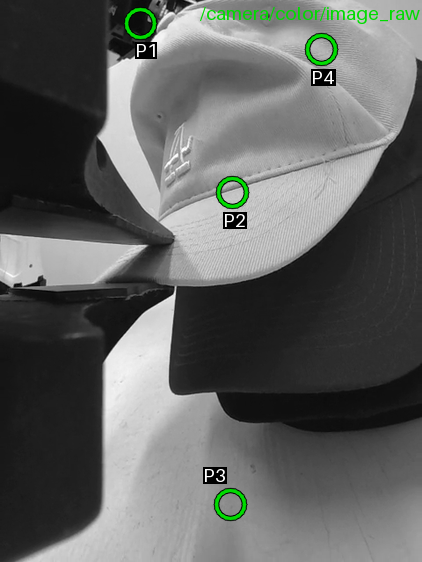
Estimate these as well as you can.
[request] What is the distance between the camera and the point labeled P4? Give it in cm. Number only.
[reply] 18.7
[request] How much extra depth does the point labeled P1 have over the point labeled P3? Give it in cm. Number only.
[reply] 20.9
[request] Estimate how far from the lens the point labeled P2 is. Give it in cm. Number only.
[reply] 16.3
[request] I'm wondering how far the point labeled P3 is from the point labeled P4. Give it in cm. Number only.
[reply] 24.4
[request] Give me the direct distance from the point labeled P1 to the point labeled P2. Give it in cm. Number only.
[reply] 33.6
